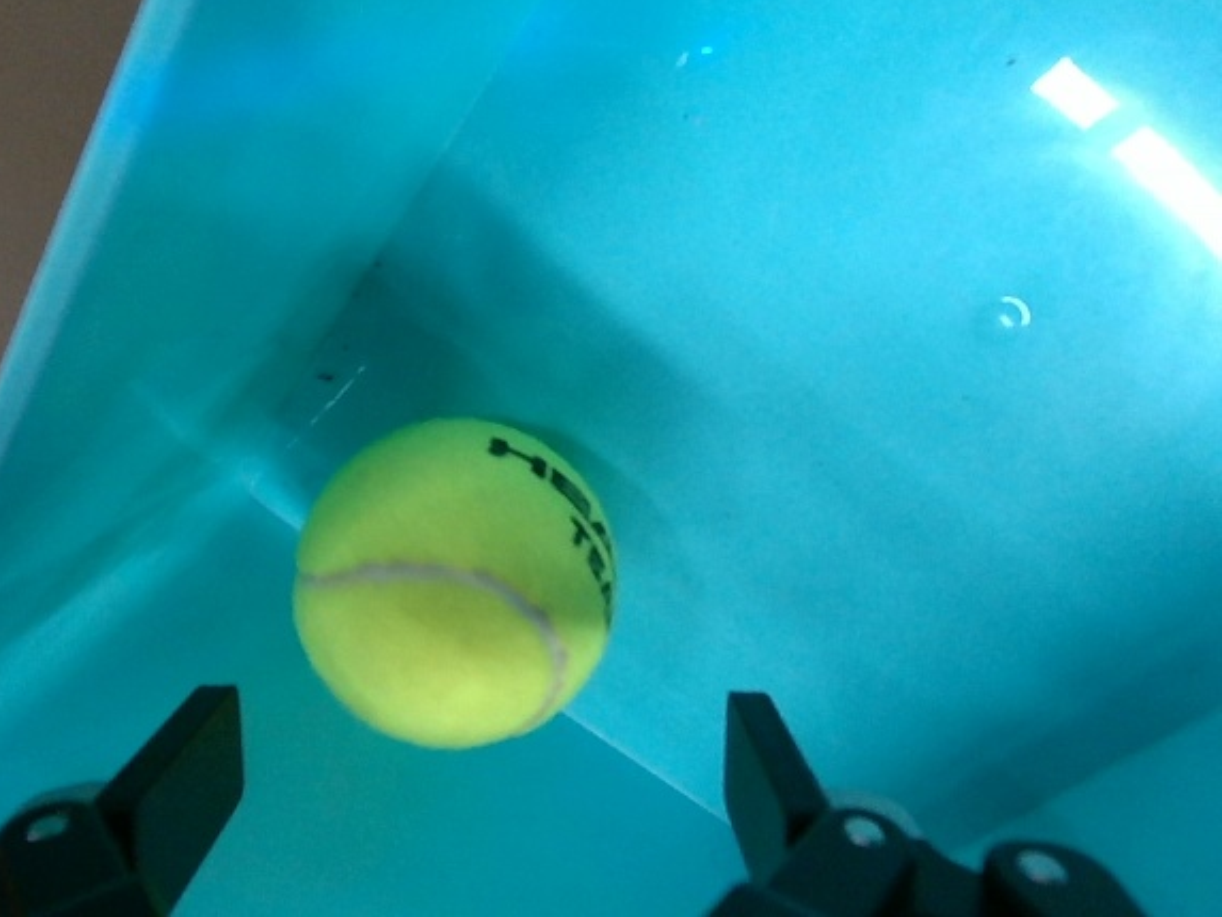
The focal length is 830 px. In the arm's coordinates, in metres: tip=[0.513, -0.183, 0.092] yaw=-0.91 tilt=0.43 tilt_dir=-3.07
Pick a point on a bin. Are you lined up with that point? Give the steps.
Bin: at (178, 280)
Where the gripper would land: (498, 688)
Offset right in the image: about -0.031 m
Offset up in the image: about 0.094 m
Image right, in the arm's axes = (cos(yaw), sin(yaw)) = (cos(-0.91), sin(-0.91)) = (0.614, -0.790)
Image up, in the arm's axes = (-sin(yaw), cos(yaw)) = (0.790, 0.614)
Move = offset right * image right + offset up * image up = -0.031 * (0.614, -0.790) + 0.094 * (0.790, 0.614) = (0.055, 0.082) m
Target = tip + move = (0.513, -0.183) + (0.055, 0.082) = (0.568, -0.101) m
Length of the move = sqrt(0.055^2 + 0.082^2) = 0.099 m
Lined up (within 0.02 m)? 0.099 >= 0.02, so no
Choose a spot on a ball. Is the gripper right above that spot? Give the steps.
Ball: at (455, 578)
Where the gripper would land: (498, 688)
Offset right in the image: about -0.009 m
Offset up in the image: about 0.022 m
Image right, in the arm's axes = (cos(yaw), sin(yaw)) = (cos(-0.91), sin(-0.91)) = (0.614, -0.790)
Image up, in the arm's axes = (-sin(yaw), cos(yaw)) = (0.790, 0.614)
Move = offset right * image right + offset up * image up = -0.009 * (0.614, -0.790) + 0.022 * (0.790, 0.614) = (0.012, 0.021) m
Target = tip + move = (0.513, -0.183) + (0.012, 0.021) = (0.525, -0.162) m
Length of the move = sqrt(0.012^2 + 0.021^2) = 0.024 m
Lined up (within 0.02 m)? 0.024 >= 0.02, so no
